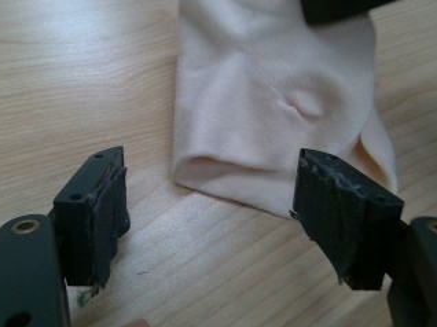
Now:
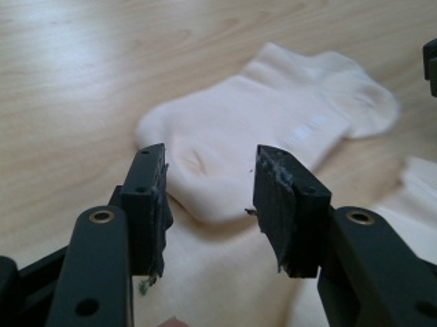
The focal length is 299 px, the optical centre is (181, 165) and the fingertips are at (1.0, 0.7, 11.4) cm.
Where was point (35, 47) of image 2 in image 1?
[36, 10]
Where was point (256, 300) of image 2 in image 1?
out of view
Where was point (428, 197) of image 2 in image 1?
out of view
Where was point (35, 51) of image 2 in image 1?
[36, 15]
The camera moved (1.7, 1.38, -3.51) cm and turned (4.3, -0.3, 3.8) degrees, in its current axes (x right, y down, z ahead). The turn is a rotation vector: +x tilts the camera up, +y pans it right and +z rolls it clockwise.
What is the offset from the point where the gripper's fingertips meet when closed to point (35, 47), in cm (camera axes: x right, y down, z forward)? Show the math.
Match in image 1: (36, 10)
Lens distortion: small
With the camera's turn undone = (36, 10) rotated by (-4.3, 0.3, -3.8) degrees = (34, 47)
Disparity in x = 34 - 35 = -1 px, too small to triangulate
Estimated depth ~ 20.1 cm
Right of the camera = (x - centre x) * depth / focal length = (35 - 181) * 20.1 / 299 = -9.8 cm
Down from the camera = (y - centre y) * depth / focal length = (47 - 165) * 20.1 / 299 = -7.9 cm
From the fingertips = (right, down, depth) - fingertips = (-9.8, -7.9, 20.1) - (1.0, 0.7, 11.4) = (-10.8, -8.6, 8.7) cm
Between the fingers? no
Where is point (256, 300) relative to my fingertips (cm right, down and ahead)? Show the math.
Match in image 1: out of view, so can't triangulate
Estimated depth ~ 12.2 cm
Right of the camera = (x - centre x) * depth / focal length = (256 - 181) * 12.2 / 299 = 3.1 cm
Down from the camera = (y - centre y) * depth / focal length = (300 - 165) * 12.2 / 299 = 5.5 cm
From the fingertips = (right, down, depth) - fingertips = (3.1, 5.5, 12.2) - (1.0, 0.7, 11.4) = (2.1, 4.8, 0.8) cm
Between the fingers? no
